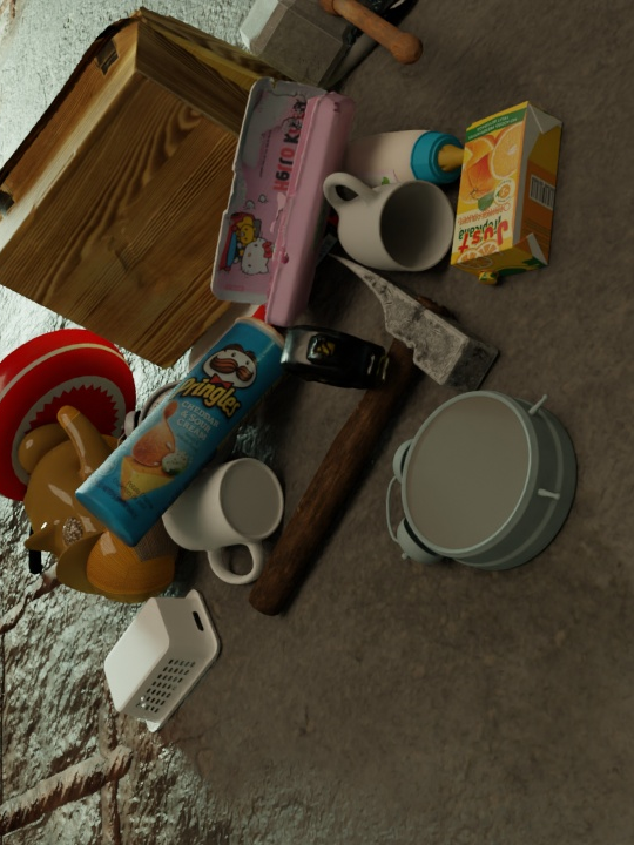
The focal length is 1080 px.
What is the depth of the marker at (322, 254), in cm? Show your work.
Opposite edges: (336, 218), (260, 320)
True size parallel to the image plane ≈ 12.0 cm
Size in the image = √((336 − 260)² + (320 − 218)²) = 127 px
Depth = focal length × true size / size in the image = 1080 × 12.0 / 127 = 102.0 cm
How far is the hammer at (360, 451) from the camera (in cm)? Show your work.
Opposite edges: (362, 265), (270, 616)
True size parallel to the image plane ≈ 31.0 cm
Size in the image = √((362 − 270)² + (616 − 265)²) = 363 px
Depth = focal length × true size / size in the image = 1080 × 31.0 / 363 = 92.2 cm
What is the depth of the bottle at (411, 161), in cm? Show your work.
Opposite edges: (344, 158), (462, 158)
True size parallel to the image plane ≈ 9.9 cm
Size in the image = 462 − 344 = 118 px
Depth = focal length × true size / size in the image = 1080 × 9.9 / 118 = 90.6 cm
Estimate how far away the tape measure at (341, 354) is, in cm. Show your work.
Opposite edges: (283, 347), (387, 369)
True size parallel to the image plane ≈ 8.4 cm
Size in the image = √((387 − 283)² + (369 − 347)²) = 106 px
Depth = focal length × true size / size in the image = 1080 × 8.4 / 106 = 85.6 cm
